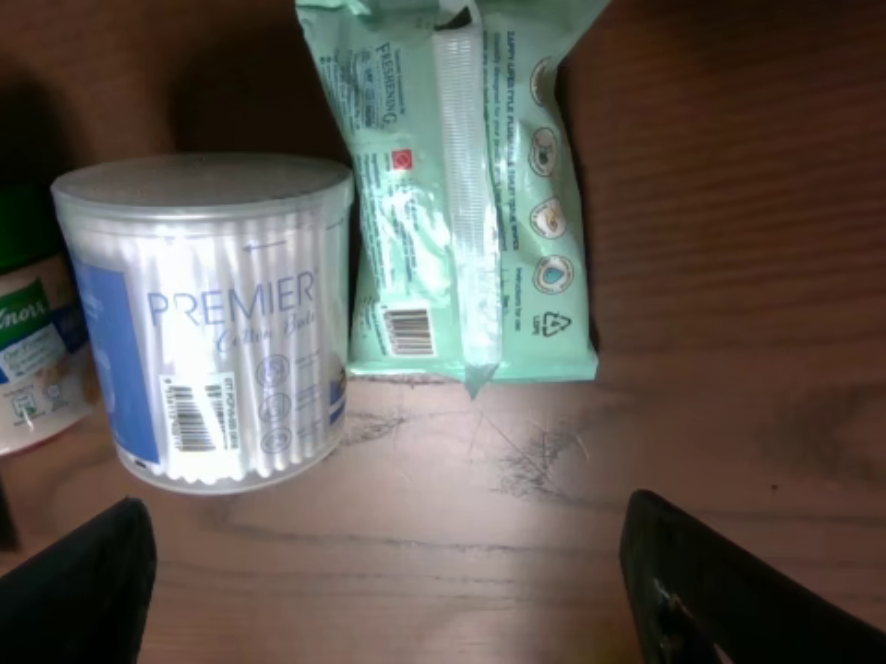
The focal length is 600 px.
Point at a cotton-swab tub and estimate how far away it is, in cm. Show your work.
Location: (207, 321)
Endpoints: (87, 323), (346, 323)
Size in the image = 346 - 87 = 259 px
Actual size ≈ 6.9 cm
Distance from the camera = focal length * actual size / size in the image = 600 * 6.9 / 259 = 16.0 cm
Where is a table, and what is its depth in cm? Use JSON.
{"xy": [770, 277], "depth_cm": 18.7}
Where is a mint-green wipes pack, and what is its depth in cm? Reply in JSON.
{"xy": [466, 185], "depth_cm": 16.1}
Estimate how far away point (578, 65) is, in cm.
17.5
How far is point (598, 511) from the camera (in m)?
0.232
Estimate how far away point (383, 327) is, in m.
0.193
